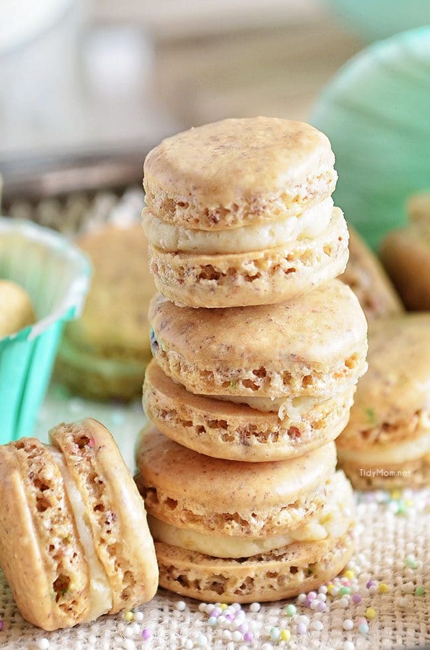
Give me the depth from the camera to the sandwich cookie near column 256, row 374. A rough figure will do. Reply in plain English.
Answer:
About 26 centimeters from the camera.
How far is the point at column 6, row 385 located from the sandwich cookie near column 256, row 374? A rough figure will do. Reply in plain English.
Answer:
Approximately 9 centimeters.
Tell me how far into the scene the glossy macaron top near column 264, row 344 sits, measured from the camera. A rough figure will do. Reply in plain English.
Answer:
Looks like 26 centimeters.
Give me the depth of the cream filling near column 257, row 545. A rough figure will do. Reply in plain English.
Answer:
That's 28 centimeters.
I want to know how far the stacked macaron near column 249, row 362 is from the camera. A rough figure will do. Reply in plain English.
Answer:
I'd say 26 centimeters.
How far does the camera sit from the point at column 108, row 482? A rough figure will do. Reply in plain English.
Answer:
I'd estimate 27 centimeters.
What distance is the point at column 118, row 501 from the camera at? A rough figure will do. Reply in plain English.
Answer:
The point at column 118, row 501 sits about 26 centimeters away.
